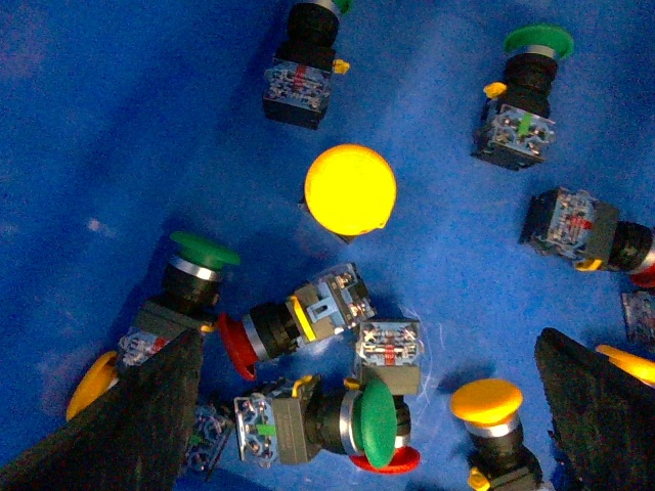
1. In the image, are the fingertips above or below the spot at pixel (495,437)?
Above
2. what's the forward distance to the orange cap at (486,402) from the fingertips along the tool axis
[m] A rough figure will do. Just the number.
0.06
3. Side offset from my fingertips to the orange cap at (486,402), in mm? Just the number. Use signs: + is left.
-72
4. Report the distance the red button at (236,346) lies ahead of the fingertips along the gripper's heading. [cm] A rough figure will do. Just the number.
7
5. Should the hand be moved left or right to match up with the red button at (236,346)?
left
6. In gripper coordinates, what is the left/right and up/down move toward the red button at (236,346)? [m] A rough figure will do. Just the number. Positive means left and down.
[0.05, 0.06]
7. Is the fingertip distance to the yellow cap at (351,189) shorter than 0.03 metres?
No
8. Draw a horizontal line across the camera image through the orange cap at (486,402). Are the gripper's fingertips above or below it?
Above
